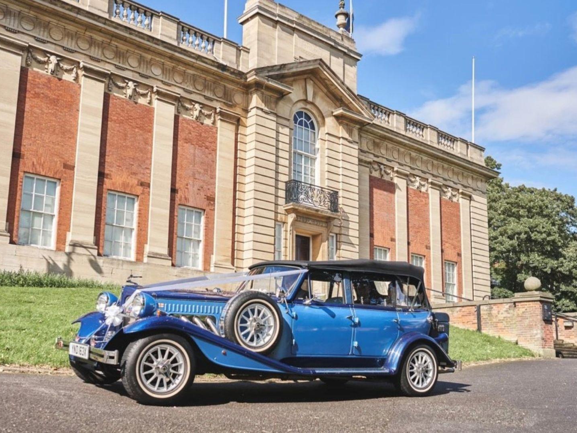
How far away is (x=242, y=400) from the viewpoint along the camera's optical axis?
735cm

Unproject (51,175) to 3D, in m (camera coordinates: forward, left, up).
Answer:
(17.55, 6.50, 1.13)

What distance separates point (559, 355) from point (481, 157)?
1573 centimetres

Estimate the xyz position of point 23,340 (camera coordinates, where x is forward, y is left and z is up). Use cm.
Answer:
(973, 403, -189)

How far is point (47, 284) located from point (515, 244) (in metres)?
29.5

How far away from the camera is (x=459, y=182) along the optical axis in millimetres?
30893

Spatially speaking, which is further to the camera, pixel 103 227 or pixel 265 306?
pixel 103 227

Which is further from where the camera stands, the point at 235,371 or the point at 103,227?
the point at 103,227

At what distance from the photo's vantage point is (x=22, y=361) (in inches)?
353

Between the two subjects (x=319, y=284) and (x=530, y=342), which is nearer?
(x=319, y=284)

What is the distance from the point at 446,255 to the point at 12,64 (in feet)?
65.3

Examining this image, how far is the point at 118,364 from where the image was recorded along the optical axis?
649cm

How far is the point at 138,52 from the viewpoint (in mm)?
19636

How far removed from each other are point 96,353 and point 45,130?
12529 millimetres

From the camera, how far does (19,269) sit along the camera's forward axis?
16.4m

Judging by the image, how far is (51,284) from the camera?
16420mm

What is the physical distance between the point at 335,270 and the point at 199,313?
201 centimetres

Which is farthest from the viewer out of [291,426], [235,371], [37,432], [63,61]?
[63,61]

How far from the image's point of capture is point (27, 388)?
22.1 feet

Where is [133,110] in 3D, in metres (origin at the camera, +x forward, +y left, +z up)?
(19.54, 4.72, 3.24)

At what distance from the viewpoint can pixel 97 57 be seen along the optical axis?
1880 centimetres

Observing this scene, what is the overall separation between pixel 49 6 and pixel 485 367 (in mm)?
14565

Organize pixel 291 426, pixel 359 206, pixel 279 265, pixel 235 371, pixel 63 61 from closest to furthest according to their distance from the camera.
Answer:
pixel 291 426 < pixel 235 371 < pixel 279 265 < pixel 63 61 < pixel 359 206
